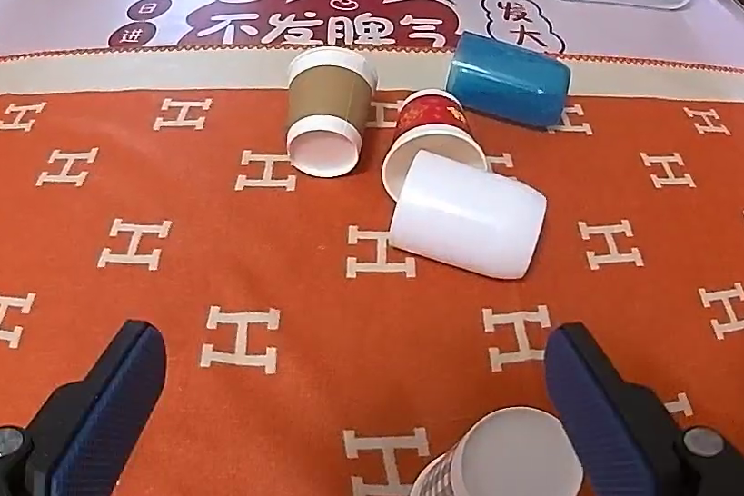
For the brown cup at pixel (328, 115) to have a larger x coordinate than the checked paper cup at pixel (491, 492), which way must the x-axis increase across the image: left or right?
Left
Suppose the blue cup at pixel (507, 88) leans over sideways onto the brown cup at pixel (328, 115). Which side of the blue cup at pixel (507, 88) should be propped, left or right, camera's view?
Left
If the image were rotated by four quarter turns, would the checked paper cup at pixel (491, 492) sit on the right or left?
Right
